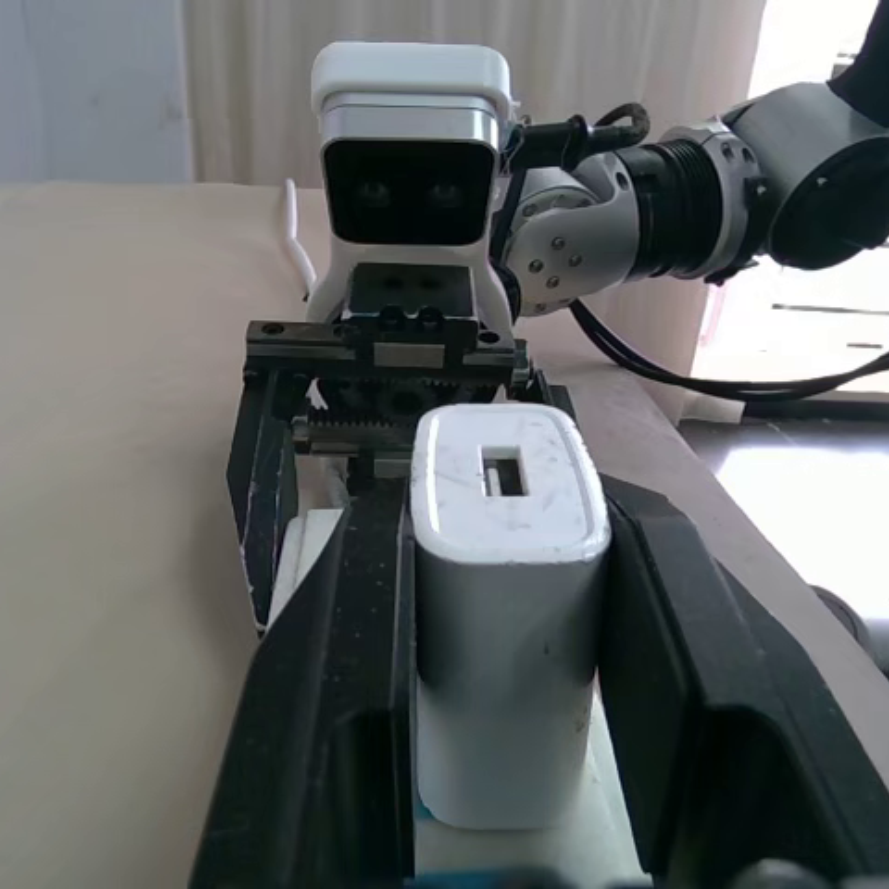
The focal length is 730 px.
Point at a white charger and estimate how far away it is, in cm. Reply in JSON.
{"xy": [508, 500], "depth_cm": 8.4}
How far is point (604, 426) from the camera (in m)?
0.286
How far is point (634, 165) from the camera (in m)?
0.285
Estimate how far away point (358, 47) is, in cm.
17.2
